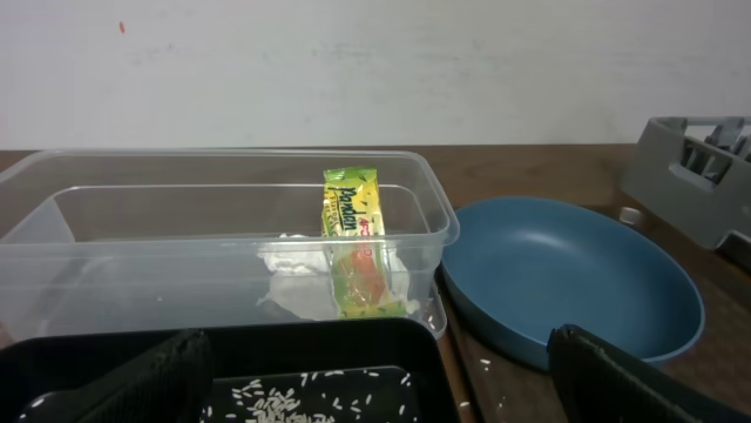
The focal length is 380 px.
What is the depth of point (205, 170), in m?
0.33
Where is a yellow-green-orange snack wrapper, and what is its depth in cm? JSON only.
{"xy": [353, 216], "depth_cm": 31.5}
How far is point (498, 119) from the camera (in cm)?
63.3
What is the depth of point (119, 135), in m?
0.55
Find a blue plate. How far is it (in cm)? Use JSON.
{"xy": [548, 266], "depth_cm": 37.4}
